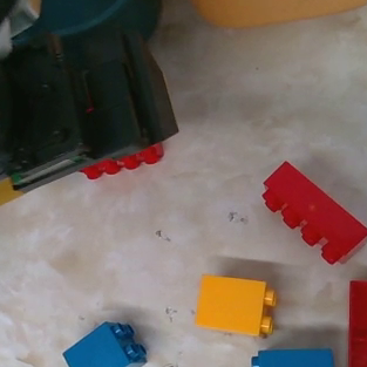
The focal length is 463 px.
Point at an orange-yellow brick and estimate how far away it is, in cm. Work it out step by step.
Position in the image: (236, 306)
Edge pixels: (197, 301), (273, 310)
Span in the image = √((273 - 197)² + (310 - 301)²) = 77 px
Actual span ≈ 4.5 cm
Distance from the camera = focal length · actual span / span in the image = 463 · 4.5 / 77 = 27.1 cm
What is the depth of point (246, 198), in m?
0.313
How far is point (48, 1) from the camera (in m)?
0.422
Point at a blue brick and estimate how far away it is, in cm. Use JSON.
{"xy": [104, 358], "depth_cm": 29.5}
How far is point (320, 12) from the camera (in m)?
0.309
